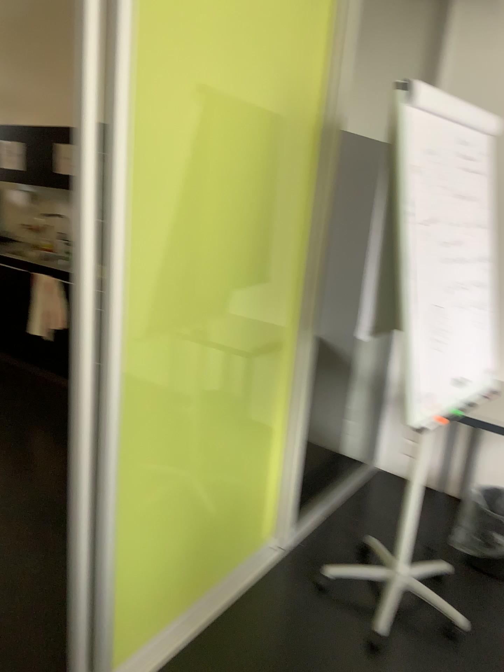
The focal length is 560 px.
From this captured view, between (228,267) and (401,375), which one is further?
(401,375)

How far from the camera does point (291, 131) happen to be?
1.91 meters

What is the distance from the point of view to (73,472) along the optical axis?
162 cm

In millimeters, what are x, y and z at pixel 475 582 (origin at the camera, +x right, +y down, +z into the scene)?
(977, 1108, 2438)

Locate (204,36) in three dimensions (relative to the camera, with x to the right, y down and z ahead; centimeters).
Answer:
(-13, -83, 160)

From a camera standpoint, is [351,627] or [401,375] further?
[401,375]

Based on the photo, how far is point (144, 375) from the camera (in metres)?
1.60

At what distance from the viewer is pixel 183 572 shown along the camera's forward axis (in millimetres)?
2049

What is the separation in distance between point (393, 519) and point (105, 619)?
1707 mm

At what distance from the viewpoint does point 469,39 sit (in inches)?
109

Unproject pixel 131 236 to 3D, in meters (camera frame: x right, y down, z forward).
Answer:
(-0.31, -0.24, 1.43)

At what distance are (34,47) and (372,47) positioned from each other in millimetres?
2847

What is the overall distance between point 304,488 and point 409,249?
5.51 feet

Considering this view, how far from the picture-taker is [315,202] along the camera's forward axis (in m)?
2.11

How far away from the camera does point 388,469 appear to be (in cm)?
336

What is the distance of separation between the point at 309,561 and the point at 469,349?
3.88 feet

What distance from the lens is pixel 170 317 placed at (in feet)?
5.29

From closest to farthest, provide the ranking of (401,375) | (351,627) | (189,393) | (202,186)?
1. (202,186)
2. (189,393)
3. (351,627)
4. (401,375)

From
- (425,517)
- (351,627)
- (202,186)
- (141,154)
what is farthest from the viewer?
(425,517)

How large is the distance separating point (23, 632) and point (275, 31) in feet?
7.32

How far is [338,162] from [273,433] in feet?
5.14

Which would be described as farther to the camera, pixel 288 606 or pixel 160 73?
pixel 288 606

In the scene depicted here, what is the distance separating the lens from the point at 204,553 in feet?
7.04
